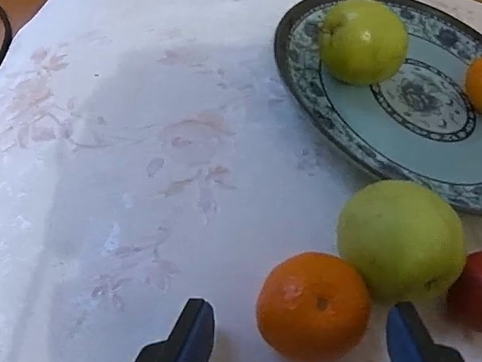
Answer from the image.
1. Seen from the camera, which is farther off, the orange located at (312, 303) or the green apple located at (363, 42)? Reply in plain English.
The green apple.
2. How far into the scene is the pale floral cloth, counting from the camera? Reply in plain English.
Looks like 15.6 cm.
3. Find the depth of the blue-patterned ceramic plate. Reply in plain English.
That's 19.8 cm.
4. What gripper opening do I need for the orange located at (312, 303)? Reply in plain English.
Around 3.5 cm, I'd say.
